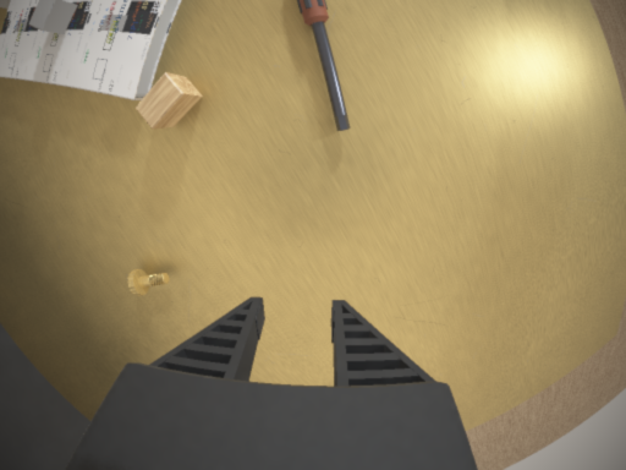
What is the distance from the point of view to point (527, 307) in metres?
0.244

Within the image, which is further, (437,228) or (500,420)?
(500,420)

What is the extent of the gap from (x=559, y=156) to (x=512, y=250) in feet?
0.321

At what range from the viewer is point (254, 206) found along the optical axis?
0.211 metres

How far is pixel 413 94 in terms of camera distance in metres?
0.176

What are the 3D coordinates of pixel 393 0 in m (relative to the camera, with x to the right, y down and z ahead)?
(0.056, -0.163, 0.149)

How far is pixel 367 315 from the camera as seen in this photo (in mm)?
247

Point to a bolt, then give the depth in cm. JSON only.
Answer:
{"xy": [142, 282], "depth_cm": 22.3}

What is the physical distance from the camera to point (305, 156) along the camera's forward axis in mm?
196

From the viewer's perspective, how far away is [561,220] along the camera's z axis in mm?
205

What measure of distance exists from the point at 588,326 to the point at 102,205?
0.602 metres

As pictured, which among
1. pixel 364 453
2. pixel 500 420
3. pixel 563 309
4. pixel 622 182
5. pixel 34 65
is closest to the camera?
pixel 364 453

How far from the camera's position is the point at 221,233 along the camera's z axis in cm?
22.0

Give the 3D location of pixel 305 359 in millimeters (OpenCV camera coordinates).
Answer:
(-8, 124, 270)

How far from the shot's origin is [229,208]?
8.37 inches

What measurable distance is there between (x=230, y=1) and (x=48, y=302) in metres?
0.414

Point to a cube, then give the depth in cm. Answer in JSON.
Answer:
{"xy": [62, 26], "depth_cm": 12.7}

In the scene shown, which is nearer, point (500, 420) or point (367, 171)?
point (367, 171)

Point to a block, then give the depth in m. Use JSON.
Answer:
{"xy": [168, 100], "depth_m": 0.152}

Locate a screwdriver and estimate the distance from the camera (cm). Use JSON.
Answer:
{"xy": [317, 21], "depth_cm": 14.8}

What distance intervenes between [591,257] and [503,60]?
0.241 metres
